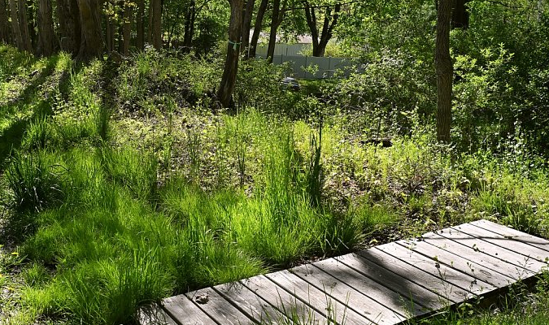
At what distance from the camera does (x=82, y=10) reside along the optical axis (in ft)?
48.1

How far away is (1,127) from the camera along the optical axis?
8.40 meters

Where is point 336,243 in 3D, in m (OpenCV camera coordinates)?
(0.51, 0.67, 4.83)

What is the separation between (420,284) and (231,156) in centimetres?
325

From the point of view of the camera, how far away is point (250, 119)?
8.27 m

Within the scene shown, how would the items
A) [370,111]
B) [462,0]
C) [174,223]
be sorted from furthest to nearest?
[462,0]
[370,111]
[174,223]

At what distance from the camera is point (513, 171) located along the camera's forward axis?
6.93 metres

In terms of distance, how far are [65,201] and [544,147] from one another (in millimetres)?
9596

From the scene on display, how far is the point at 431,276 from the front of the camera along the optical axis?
4.20 metres

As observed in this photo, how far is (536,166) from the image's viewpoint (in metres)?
8.09

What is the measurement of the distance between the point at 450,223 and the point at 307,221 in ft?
5.06

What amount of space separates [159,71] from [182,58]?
111 inches

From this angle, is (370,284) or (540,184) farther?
(540,184)

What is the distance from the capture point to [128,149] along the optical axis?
263 inches

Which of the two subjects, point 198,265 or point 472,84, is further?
point 472,84

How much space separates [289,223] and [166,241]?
1.03m

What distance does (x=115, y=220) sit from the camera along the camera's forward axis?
4873 millimetres

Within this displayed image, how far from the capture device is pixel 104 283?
145 inches

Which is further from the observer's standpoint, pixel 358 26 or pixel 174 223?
pixel 358 26

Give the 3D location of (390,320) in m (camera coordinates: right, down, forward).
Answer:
(0.69, 0.95, 3.50)

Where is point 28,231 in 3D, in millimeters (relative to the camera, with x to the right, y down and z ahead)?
(-2087, 590, 4854)

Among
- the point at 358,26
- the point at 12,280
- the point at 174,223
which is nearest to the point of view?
the point at 12,280

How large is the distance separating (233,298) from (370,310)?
2.83 feet
